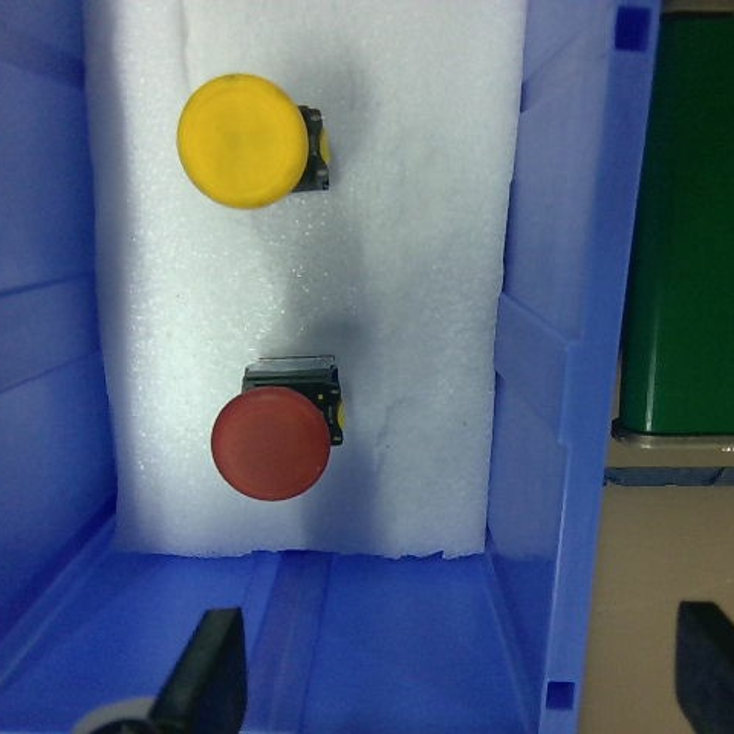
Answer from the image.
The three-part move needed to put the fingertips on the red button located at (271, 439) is 5.4 cm to the left, 2.7 cm up and 7.1 cm forward.
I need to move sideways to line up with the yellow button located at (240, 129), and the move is 5.9 cm to the left.
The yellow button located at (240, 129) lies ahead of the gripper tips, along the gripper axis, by 6.1 cm.
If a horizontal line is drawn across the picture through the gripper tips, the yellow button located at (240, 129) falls above it.
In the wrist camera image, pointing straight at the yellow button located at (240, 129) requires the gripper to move up.
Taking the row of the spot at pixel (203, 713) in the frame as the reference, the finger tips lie above it.
